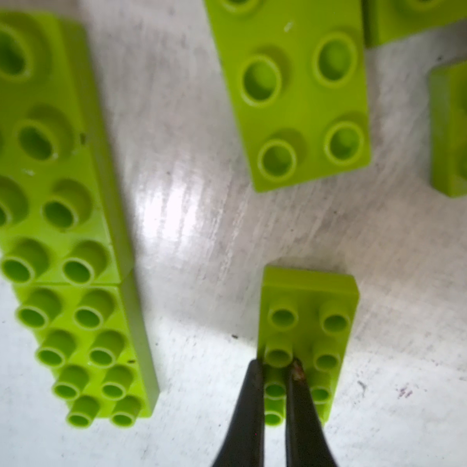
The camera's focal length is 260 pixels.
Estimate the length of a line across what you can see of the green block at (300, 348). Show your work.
Real span ≈ 3.1 cm
Edge pixels: (258, 344), (344, 354)
Apparent span = √((344 − 258)² + (354 − 344)²) = 87 px
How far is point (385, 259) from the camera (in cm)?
9.6
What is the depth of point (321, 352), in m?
0.089
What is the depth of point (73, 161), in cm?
6.4
